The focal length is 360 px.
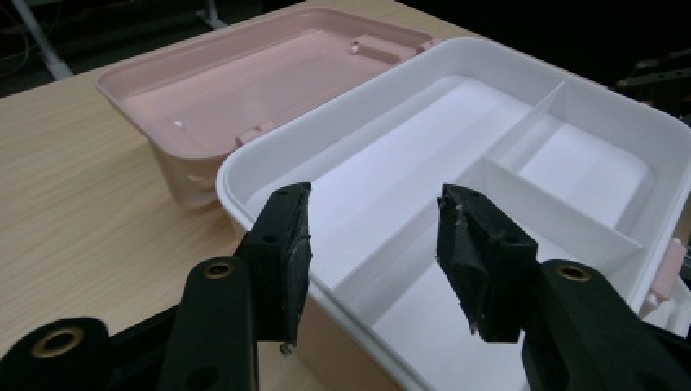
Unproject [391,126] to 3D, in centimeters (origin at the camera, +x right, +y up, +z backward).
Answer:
(2.9, 4.4, -22.2)

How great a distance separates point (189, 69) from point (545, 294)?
30.2 cm

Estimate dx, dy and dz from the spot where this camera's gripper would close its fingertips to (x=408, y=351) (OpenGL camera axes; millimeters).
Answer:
(15, -52, -22)

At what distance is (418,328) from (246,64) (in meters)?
0.260

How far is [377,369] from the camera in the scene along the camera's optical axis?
11.1cm

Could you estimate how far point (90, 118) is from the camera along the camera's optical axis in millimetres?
373

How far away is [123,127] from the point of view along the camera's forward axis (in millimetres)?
365

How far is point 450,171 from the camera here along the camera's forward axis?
0.200 meters

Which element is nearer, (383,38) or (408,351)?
(408,351)

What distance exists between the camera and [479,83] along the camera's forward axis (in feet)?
0.846

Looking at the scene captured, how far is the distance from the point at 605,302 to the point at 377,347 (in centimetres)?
6.6

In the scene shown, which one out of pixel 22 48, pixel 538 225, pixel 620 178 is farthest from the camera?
pixel 22 48

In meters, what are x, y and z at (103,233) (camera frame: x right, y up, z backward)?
(-0.193, -0.030, -0.280)

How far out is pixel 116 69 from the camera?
254 mm

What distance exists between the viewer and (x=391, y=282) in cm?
15.4

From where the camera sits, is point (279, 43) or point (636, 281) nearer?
point (636, 281)

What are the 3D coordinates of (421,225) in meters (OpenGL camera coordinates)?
(0.036, -0.014, -0.169)

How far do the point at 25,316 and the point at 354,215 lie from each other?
0.236 meters

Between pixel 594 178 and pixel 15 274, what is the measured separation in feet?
1.276

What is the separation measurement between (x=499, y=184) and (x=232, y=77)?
22.4cm

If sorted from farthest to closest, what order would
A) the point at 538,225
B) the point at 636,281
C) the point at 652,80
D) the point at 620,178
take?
the point at 652,80, the point at 620,178, the point at 538,225, the point at 636,281

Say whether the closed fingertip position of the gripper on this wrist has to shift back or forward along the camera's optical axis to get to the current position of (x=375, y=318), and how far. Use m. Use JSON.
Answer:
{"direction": "forward", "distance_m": 0.029}

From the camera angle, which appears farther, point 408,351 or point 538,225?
point 538,225

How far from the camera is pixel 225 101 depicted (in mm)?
265

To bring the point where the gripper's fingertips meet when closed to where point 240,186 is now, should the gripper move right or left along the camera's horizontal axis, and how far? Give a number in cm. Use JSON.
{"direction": "left", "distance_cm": 5.9}

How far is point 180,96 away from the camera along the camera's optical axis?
0.880ft

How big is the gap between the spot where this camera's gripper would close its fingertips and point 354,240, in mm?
56
